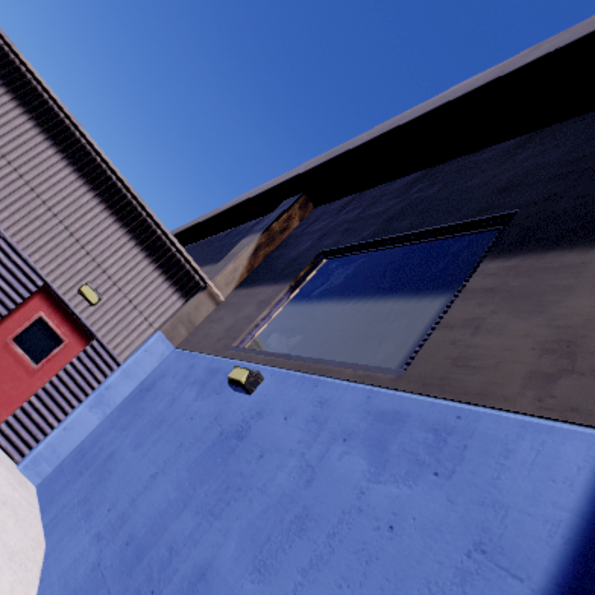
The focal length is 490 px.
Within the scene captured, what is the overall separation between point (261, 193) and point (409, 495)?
10.7 meters

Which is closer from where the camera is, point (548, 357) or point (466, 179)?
point (548, 357)

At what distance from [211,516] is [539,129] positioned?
6838 millimetres

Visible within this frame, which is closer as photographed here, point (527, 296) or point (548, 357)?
point (548, 357)

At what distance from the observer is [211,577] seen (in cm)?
432

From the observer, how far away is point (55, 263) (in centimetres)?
917

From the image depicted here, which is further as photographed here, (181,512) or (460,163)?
(460,163)

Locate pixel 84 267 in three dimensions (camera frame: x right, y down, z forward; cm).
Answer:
(-439, -63, 947)

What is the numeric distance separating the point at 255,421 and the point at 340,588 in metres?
2.51

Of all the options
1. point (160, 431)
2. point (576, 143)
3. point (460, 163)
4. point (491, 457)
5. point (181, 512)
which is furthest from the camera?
point (460, 163)

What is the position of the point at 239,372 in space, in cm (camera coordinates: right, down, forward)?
(-74, 87, 597)

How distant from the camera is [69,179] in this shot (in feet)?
30.6

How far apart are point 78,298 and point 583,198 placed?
8485mm

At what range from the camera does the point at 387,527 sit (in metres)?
3.67

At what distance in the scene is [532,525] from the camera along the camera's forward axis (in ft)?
10.2

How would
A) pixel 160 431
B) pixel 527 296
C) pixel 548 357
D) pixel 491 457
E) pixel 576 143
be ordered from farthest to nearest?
pixel 160 431
pixel 576 143
pixel 527 296
pixel 548 357
pixel 491 457

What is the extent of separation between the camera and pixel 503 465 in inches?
138

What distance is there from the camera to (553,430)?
11.4ft

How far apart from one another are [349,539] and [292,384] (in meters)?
2.38

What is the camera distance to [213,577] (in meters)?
4.30

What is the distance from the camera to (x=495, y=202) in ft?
21.2

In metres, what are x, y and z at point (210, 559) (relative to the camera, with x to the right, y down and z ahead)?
(-0.80, 2.25, 4.50)

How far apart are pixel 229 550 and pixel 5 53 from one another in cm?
979
